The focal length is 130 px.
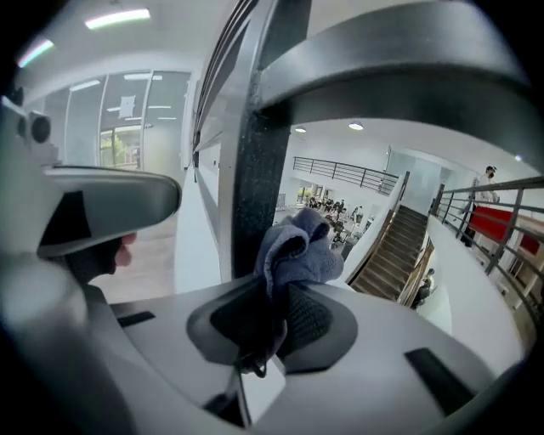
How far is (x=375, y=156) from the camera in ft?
14.50

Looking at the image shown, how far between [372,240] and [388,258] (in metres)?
1.20

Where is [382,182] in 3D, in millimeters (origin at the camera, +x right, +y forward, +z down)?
(4509, 4323, -1275)

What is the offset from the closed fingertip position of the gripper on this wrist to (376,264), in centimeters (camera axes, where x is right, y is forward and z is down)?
(283.1, 269.9, 136.3)

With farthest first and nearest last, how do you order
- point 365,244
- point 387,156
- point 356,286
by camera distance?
1. point 387,156
2. point 356,286
3. point 365,244

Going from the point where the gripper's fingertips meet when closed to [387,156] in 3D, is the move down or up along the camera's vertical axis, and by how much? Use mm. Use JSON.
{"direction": "up", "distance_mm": 2394}

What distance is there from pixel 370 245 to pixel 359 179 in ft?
12.36

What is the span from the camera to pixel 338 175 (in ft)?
19.00

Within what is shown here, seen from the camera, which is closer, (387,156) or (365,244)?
(365,244)

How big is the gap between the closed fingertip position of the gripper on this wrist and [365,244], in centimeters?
259.5

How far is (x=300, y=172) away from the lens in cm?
769.8

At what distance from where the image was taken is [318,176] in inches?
264.44

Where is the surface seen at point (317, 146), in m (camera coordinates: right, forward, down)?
(2.500, 6.619, -3.779)

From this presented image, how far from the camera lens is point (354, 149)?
200.53 inches

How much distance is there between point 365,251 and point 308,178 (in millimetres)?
5547

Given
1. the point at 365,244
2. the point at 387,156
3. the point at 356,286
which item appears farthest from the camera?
the point at 387,156

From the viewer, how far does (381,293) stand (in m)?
2.29

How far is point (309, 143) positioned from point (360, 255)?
22.812ft

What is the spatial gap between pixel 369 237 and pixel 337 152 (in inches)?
213.26

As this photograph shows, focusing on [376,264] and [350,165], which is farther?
[350,165]

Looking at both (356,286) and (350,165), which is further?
(350,165)

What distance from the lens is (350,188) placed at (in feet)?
17.49

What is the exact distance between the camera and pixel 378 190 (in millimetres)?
4443

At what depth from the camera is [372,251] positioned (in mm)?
3053

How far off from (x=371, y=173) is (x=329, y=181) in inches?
81.09

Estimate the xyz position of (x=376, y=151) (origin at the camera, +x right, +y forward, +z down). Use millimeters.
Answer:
(4401, 4328, -2631)
